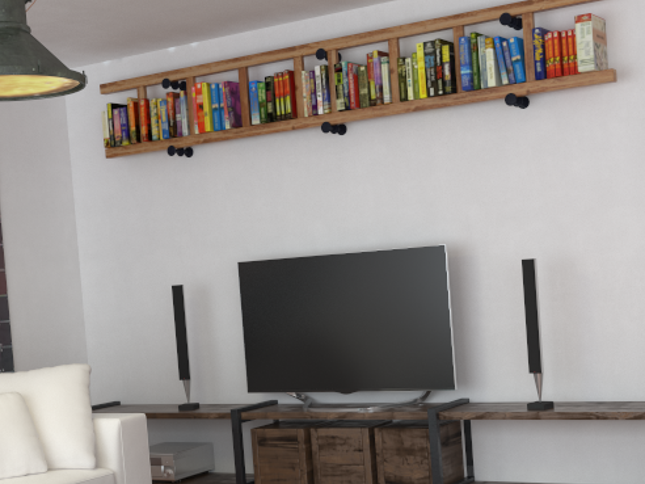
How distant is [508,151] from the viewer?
18.4ft

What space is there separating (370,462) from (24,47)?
2649 mm

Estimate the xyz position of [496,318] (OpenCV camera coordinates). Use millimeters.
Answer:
(846, 371, 5640)

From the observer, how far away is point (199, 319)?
6597mm

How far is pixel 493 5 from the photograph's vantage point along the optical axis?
18.5 feet

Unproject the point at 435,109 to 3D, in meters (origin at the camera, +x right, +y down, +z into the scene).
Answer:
(0.55, -0.64, 5.68)

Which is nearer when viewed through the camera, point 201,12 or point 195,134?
point 201,12

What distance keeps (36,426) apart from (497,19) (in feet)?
9.18

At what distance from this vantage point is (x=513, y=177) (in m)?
5.59

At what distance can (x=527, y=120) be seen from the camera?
218 inches

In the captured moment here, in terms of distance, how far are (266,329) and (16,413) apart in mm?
1551

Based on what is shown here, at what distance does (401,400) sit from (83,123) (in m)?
2.62

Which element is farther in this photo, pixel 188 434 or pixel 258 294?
pixel 188 434

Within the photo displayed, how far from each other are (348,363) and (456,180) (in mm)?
1067

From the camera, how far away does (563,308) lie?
5.46 m

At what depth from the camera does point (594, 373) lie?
5.38 metres

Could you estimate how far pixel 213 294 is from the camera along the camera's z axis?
21.5ft

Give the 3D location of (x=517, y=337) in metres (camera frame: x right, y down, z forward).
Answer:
(0.94, 0.46, 5.58)

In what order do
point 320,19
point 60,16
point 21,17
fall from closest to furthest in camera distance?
1. point 21,17
2. point 60,16
3. point 320,19

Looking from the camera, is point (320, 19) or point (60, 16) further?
point (320, 19)

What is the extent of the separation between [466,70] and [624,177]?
35.0 inches

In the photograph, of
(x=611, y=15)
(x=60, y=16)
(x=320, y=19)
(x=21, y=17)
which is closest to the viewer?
(x=21, y=17)

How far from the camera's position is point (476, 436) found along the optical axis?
18.7ft
